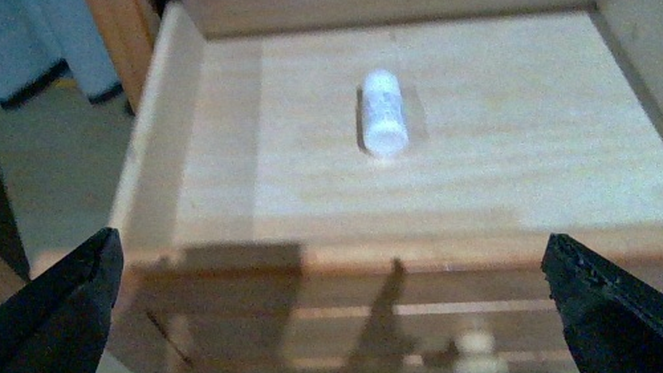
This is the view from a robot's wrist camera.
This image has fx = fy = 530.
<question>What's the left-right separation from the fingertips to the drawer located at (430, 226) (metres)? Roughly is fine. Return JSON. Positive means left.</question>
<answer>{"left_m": -0.08}</answer>
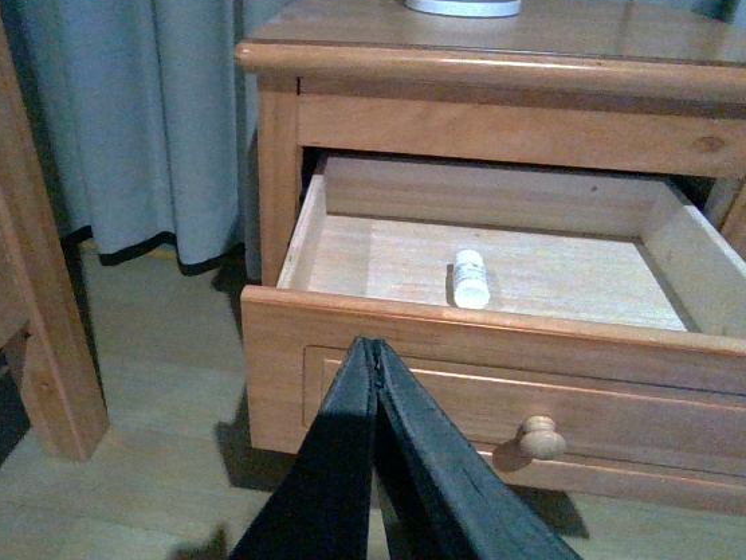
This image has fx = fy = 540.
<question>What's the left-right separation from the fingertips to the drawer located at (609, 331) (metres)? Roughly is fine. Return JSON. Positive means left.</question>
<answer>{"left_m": -0.15}</answer>
